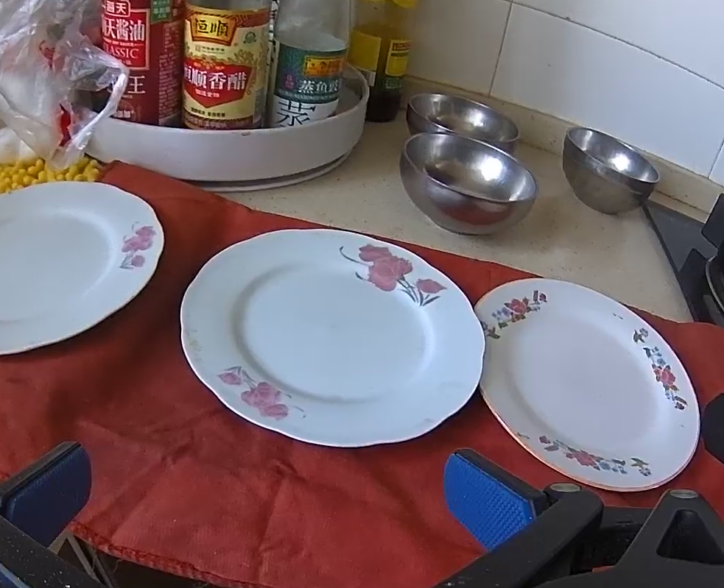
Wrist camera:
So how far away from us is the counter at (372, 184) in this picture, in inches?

Approx. 19.7 inches

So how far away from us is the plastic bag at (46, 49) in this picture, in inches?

Approx. 12.4 inches

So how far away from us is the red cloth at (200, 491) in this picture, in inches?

Approx. 9.3 inches

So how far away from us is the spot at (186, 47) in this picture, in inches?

Approx. 14.7 inches

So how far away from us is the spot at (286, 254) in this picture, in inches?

Approx. 14.5 inches

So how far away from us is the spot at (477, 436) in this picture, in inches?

Approx. 11.4 inches

